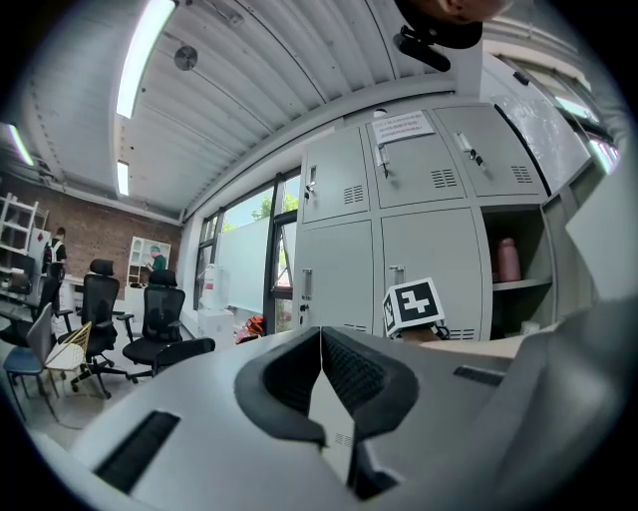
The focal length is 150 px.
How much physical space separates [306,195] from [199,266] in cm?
351.3

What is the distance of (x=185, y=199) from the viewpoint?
2631 millimetres

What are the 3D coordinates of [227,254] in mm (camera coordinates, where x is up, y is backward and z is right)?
(8, -2289, -1518)

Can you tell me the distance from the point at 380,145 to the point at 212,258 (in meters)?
3.03

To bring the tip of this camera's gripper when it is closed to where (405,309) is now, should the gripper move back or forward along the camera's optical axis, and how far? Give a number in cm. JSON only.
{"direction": "forward", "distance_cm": 7.4}

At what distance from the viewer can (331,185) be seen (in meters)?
0.53

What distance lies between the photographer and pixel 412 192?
380 millimetres

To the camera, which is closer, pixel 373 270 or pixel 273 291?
pixel 373 270

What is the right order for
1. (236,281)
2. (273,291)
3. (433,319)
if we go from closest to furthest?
(433,319)
(273,291)
(236,281)

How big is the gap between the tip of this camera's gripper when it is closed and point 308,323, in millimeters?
417

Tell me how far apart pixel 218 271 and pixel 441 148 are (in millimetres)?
1644

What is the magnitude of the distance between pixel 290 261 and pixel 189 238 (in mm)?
2817

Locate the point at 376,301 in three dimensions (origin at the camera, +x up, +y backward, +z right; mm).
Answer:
(-131, -390, 159)

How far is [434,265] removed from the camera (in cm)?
32.8

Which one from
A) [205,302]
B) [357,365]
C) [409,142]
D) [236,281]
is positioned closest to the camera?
[357,365]

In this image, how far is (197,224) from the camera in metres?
2.91

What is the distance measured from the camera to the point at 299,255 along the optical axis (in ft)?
1.79

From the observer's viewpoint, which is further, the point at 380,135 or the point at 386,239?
the point at 380,135

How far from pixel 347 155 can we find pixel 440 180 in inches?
13.46

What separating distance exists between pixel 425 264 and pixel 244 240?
7.342 feet

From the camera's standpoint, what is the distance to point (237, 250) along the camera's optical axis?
2.15m

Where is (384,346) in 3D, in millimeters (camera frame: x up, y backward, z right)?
(-53, -74, 37)

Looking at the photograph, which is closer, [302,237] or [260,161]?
[302,237]

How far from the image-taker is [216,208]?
2673 mm

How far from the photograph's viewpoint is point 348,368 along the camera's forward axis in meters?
0.07

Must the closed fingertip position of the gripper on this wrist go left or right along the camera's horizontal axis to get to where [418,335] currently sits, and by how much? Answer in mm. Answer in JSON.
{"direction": "right", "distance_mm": 135}

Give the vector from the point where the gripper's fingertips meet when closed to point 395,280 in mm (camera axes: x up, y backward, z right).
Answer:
(-18, -264, 196)
